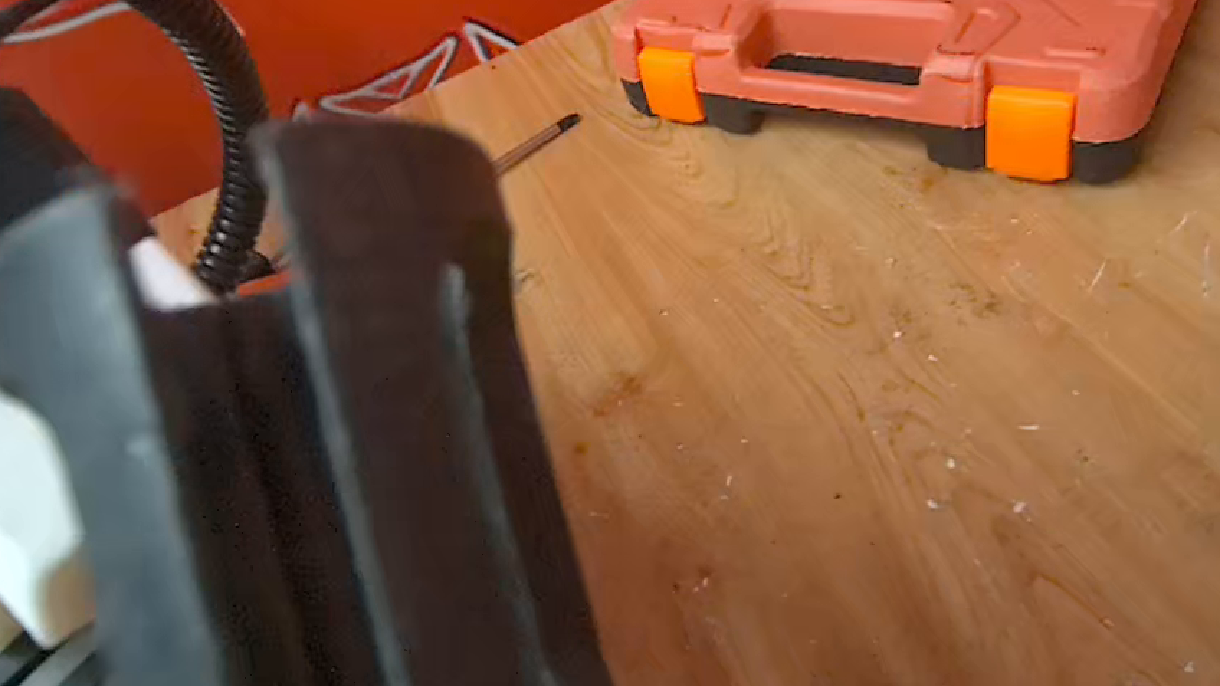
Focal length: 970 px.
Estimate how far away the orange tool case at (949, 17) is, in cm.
46.9
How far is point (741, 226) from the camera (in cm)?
48.2
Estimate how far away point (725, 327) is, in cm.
43.6
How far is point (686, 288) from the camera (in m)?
0.46
